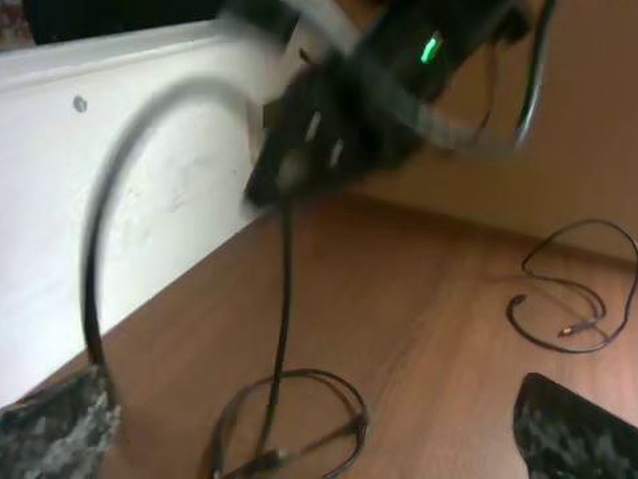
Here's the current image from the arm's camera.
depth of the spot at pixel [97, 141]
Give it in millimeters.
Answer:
The spot at pixel [97, 141] sits about 566 mm away.
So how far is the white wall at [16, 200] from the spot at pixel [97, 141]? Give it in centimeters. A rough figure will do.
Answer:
Just about 12 cm.
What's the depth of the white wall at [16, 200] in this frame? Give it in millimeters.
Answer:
It's 494 mm away.
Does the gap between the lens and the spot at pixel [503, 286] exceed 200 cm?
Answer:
No
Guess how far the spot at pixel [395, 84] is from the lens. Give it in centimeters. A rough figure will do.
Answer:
Roughly 24 cm.
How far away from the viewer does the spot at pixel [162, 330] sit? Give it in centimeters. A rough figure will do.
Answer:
Estimated at 67 cm.
